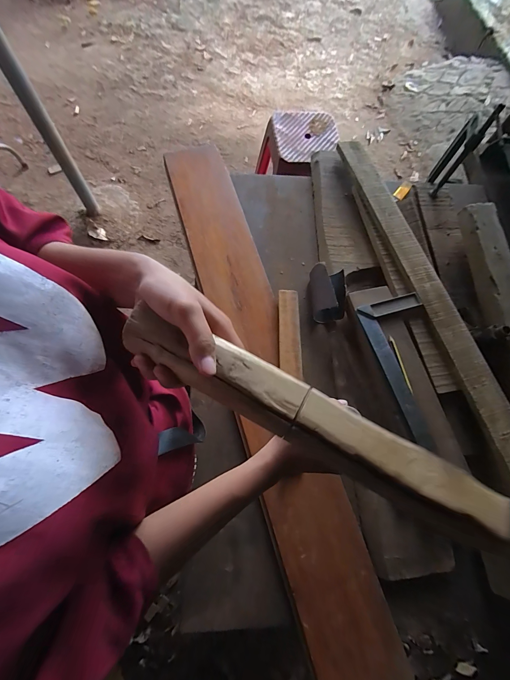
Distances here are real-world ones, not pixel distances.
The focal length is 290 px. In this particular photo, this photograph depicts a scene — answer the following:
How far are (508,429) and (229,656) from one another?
1.27 m

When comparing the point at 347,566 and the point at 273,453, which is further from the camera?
the point at 347,566

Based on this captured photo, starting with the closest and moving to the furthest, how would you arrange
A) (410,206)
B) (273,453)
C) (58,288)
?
(58,288) → (273,453) → (410,206)

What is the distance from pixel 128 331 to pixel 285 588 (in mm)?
426

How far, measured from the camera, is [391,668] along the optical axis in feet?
1.21

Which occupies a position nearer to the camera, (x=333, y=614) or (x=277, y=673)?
(x=333, y=614)

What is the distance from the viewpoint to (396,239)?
565mm

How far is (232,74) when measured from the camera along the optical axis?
2.05m

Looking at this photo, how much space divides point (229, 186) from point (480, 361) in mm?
608

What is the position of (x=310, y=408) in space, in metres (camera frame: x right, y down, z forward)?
(0.041, 0.051, 0.205)

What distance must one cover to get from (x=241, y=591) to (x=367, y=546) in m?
0.20

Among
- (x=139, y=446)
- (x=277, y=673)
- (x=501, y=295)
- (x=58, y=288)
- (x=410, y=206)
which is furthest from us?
(x=277, y=673)

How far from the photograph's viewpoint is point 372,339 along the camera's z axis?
0.49m

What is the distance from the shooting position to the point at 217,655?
100.0 cm

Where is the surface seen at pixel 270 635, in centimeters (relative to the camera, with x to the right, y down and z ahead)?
(6.6, 119.7, 110.0)

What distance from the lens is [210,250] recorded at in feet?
1.95

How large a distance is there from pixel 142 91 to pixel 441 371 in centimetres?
241.7

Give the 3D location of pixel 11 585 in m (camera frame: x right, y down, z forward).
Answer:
(-0.118, 0.120, 0.135)

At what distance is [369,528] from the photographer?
0.43 metres

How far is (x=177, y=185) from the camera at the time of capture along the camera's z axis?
25.63 inches

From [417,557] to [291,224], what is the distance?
25.43 inches

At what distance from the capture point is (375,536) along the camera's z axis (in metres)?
0.42

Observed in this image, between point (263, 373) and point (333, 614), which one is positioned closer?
point (263, 373)
